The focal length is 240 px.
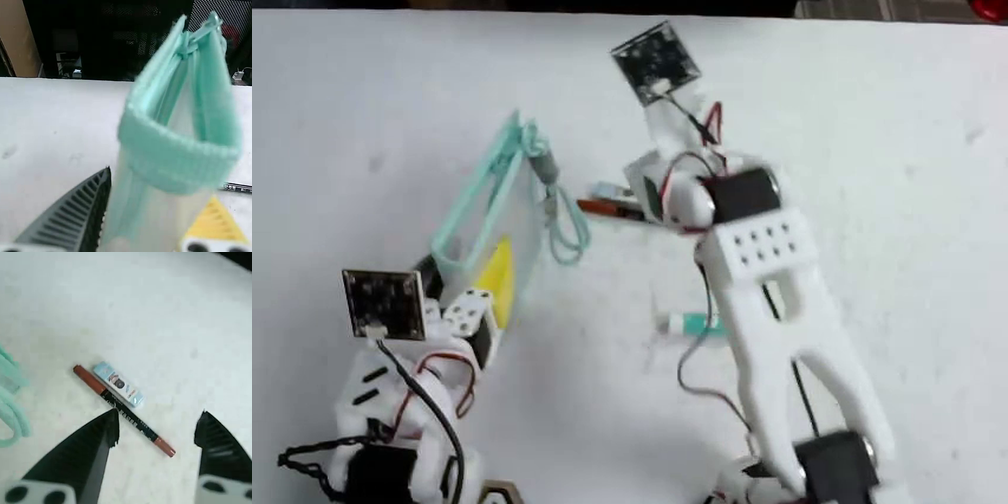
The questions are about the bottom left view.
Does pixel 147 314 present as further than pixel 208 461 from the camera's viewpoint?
Yes

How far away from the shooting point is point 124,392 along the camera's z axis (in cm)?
26.0

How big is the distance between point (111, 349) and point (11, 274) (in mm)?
149

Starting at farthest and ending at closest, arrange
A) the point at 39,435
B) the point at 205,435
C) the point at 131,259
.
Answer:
the point at 131,259, the point at 39,435, the point at 205,435

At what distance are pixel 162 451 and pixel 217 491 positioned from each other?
185mm

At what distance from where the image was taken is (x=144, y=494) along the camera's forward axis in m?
0.242

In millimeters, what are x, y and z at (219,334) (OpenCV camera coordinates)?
(119, -55, 297)

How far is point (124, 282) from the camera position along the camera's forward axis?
0.302 meters

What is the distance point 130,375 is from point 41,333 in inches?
4.40

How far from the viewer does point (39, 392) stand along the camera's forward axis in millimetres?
256

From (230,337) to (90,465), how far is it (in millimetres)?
268

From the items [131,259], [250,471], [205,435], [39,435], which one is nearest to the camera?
[250,471]

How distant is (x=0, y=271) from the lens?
0.289 m

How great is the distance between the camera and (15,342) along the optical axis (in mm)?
267

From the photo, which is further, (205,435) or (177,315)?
(177,315)

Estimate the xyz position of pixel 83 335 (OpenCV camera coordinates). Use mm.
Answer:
(-49, -50, 278)

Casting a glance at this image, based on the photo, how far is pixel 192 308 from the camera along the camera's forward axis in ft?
0.993

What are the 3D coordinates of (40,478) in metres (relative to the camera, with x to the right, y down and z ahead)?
(-0.029, 0.034, 0.082)

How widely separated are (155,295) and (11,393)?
20.5cm

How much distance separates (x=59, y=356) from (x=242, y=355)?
22.2 cm

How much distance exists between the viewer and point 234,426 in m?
0.269

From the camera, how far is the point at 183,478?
25.0 centimetres
